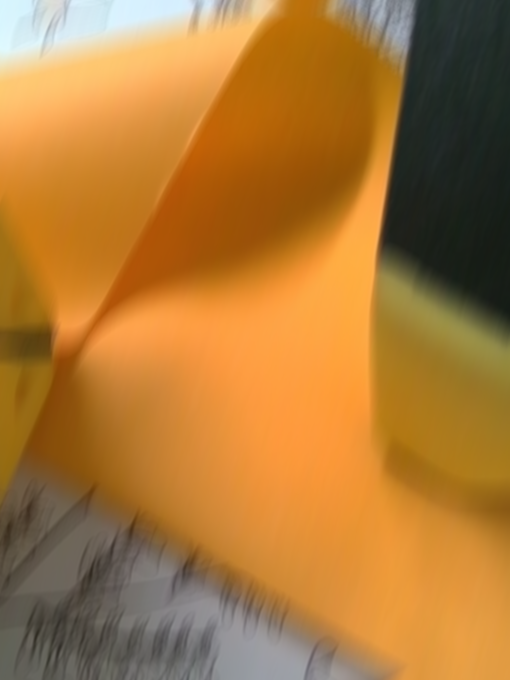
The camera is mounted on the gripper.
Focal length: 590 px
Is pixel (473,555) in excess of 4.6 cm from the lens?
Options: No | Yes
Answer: Yes
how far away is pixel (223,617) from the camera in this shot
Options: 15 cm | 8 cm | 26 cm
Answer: 8 cm
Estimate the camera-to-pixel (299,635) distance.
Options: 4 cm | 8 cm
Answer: 8 cm
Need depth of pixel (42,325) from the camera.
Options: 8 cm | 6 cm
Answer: 8 cm
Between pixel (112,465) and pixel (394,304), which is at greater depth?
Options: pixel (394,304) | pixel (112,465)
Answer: pixel (112,465)
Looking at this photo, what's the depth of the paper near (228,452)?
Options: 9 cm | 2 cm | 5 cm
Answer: 9 cm
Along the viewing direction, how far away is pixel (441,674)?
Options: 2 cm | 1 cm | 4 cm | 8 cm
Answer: 8 cm
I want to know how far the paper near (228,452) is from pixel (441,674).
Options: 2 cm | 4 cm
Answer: 4 cm
